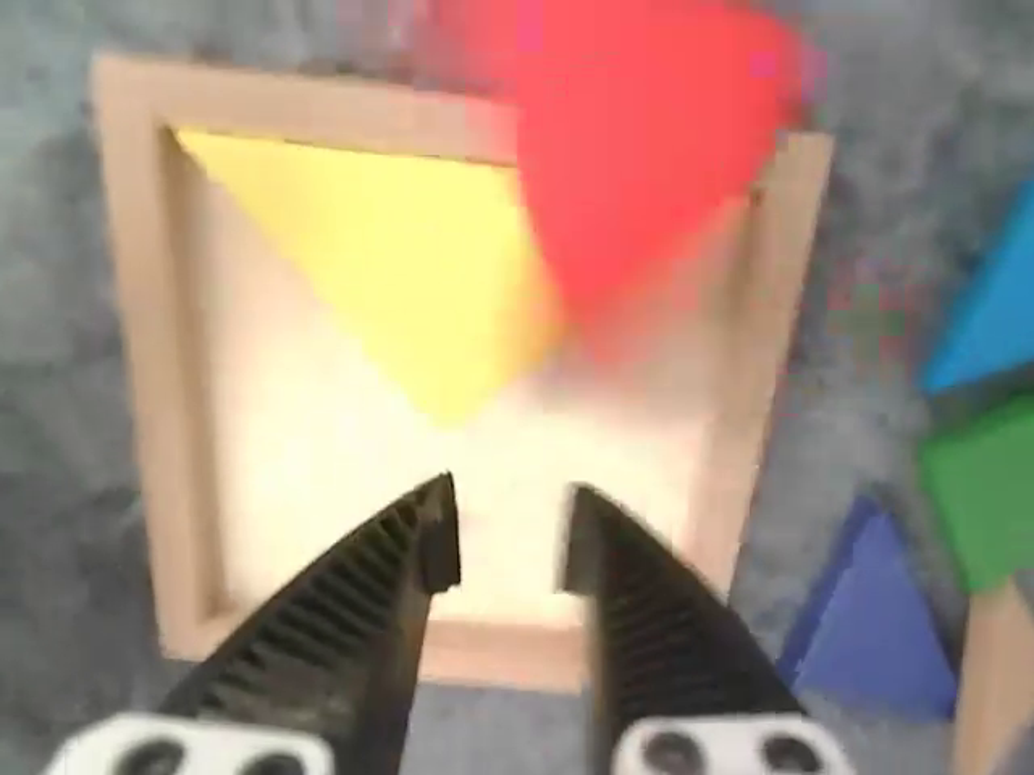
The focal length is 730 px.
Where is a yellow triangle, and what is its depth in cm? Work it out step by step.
Position in the image: (390, 260)
Edge pixels: (314, 285), (456, 160)
Span in pixels = sqrt((456 - 314)^2 + (285 - 160)^2) = 189 px
True span: about 3.3 cm
Distance from the camera = focal length * true span / span in pixels = 730 * 3.3 / 189 = 12.7 cm
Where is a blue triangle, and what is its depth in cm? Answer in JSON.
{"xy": [873, 632], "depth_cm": 15.5}
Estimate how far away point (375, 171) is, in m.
0.123
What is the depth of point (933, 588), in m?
0.161
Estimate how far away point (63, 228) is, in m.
0.139
